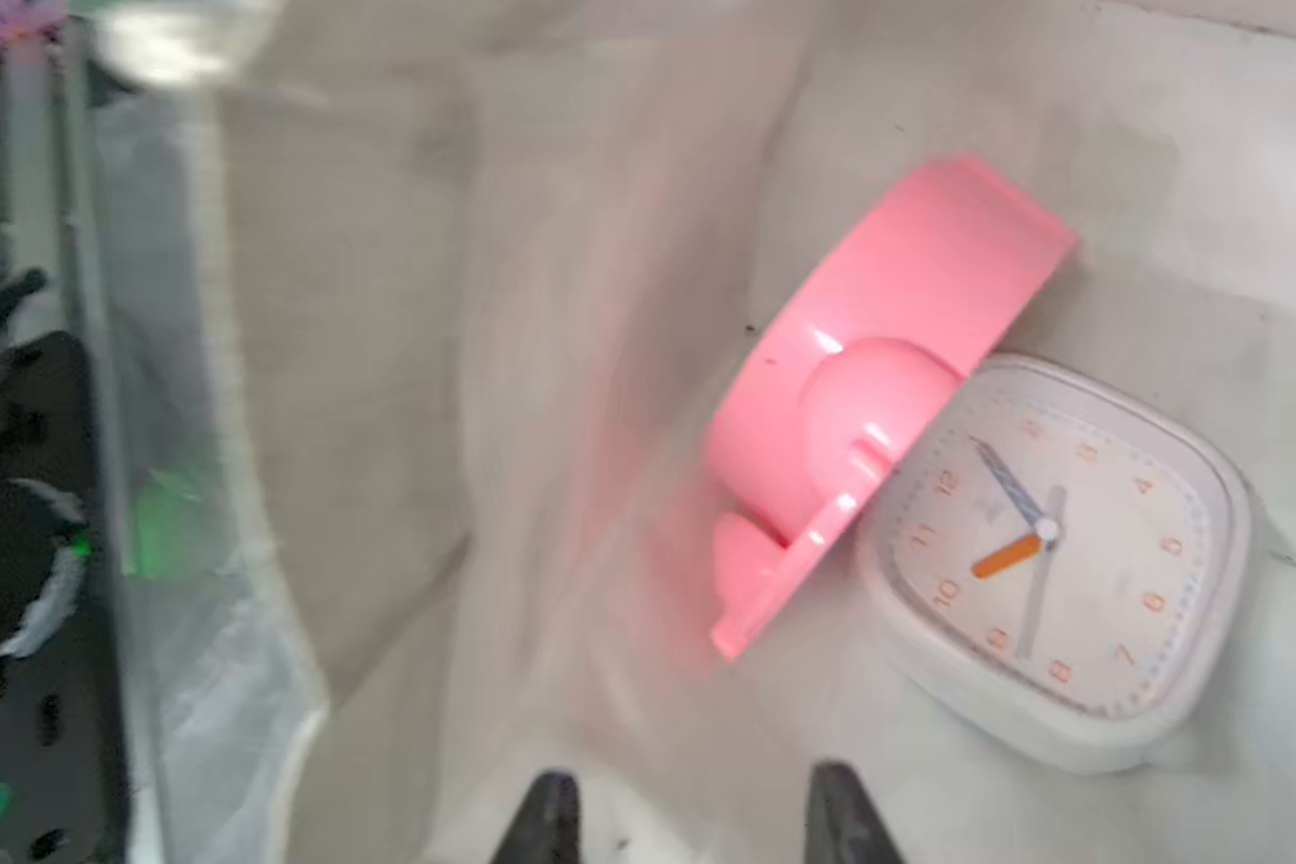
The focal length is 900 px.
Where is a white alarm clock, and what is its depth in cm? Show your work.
Pixel: (1059, 522)
Endpoints: (966, 717), (1150, 408)
Size in pixels = √((1150 − 966)² + (717 − 408)²) = 360 px
Real size ≈ 9.5 cm
Depth = focal length × real size ÷ size in pixels = 900 × 9.5 ÷ 360 = 23.8 cm
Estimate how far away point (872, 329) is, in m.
0.200
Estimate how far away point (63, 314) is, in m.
0.403
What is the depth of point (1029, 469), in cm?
25.3
